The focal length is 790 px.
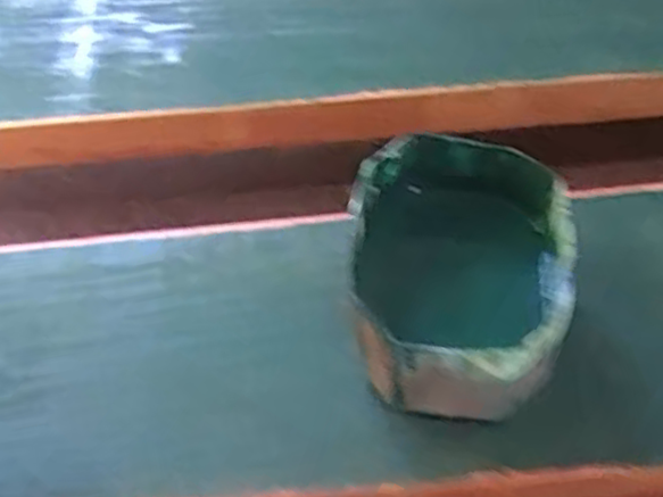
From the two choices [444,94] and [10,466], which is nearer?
[10,466]

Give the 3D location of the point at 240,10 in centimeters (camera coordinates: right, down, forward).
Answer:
(-9.9, -25.7, 83.8)

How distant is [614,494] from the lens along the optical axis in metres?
0.527

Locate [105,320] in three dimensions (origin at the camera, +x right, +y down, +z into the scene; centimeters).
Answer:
(-17.5, 5.5, 60.1)

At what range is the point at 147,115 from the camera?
73.8 centimetres

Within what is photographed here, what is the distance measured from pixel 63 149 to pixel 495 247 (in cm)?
41.6

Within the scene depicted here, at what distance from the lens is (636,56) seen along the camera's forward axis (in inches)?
35.68

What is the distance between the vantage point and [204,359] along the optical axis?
1.889 feet

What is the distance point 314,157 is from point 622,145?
1.174ft

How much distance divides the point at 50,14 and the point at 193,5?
0.155 metres

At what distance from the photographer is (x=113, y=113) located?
74.5 cm

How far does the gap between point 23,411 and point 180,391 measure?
0.115m

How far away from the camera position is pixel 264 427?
21.18 inches

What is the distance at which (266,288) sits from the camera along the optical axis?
61.1 centimetres

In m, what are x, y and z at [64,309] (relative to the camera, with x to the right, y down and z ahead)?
(-0.210, 0.048, 0.608)

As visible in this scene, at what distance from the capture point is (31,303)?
0.611 m

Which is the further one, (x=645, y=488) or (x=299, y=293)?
(x=299, y=293)

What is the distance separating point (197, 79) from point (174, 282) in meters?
0.239

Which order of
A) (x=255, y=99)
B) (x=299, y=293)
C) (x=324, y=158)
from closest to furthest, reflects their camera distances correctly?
(x=299, y=293) < (x=255, y=99) < (x=324, y=158)

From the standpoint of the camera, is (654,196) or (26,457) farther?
(654,196)

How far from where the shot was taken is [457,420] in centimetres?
54.1

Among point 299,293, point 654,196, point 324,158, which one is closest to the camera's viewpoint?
point 299,293
